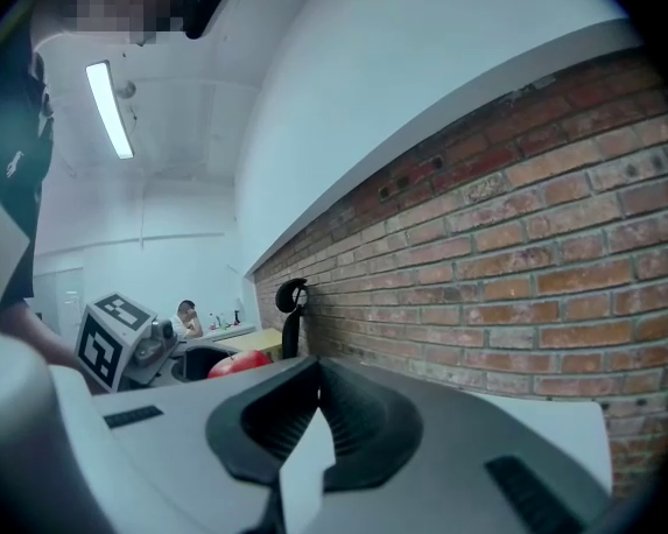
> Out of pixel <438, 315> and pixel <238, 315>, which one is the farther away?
pixel <238, 315>
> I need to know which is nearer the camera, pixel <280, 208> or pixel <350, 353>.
pixel <350, 353>
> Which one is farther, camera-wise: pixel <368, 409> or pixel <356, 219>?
pixel <356, 219>
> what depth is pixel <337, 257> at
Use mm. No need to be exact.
770 millimeters
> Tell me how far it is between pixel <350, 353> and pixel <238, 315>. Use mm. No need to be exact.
1785 millimeters
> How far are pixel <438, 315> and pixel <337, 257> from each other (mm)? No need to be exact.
467 millimeters
